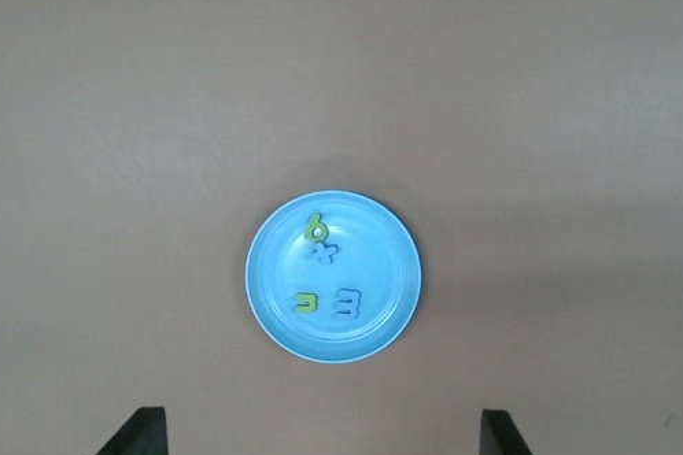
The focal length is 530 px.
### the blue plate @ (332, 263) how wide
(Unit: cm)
19.9cm

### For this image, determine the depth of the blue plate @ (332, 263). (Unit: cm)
62.2cm

